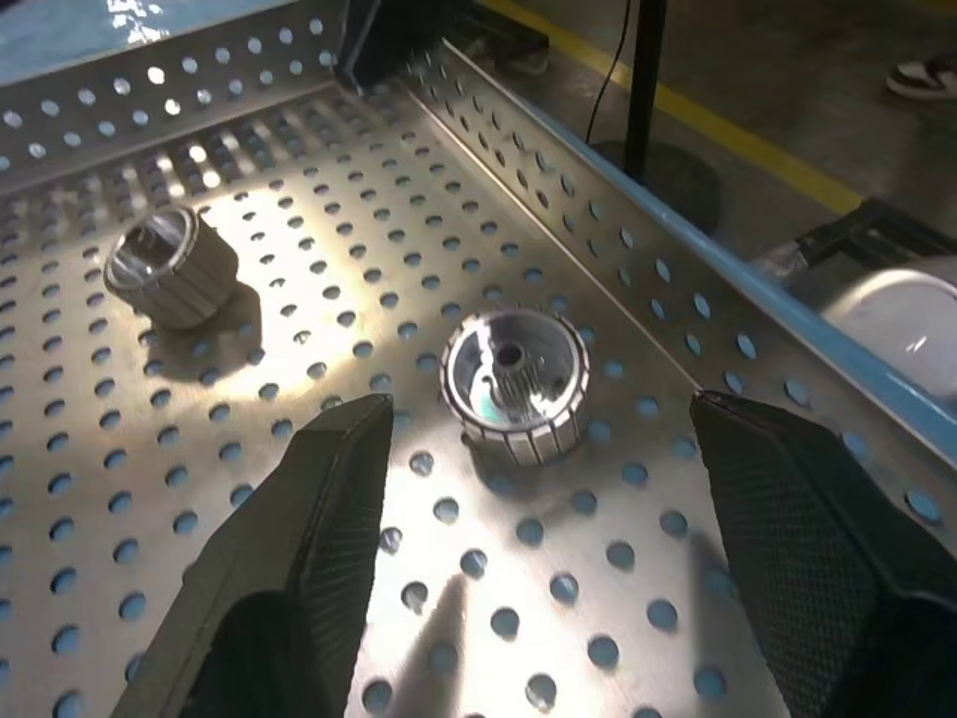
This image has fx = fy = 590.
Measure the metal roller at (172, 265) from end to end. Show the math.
Actual size ≈ 3.9 cm
Edge pixels: (124, 233), (225, 301)
Apparent size = √((225 − 124)² + (301 − 233)²) = 122 px
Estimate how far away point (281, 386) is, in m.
0.17
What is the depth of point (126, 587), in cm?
13.6
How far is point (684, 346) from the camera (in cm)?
15.4
